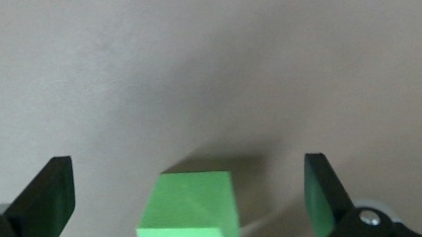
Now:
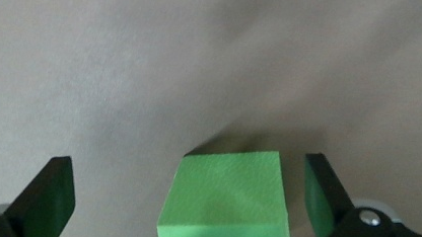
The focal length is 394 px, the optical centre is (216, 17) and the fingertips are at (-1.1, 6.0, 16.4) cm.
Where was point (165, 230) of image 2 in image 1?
[143, 232]
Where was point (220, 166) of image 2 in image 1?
[186, 182]
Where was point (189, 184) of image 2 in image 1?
[162, 196]
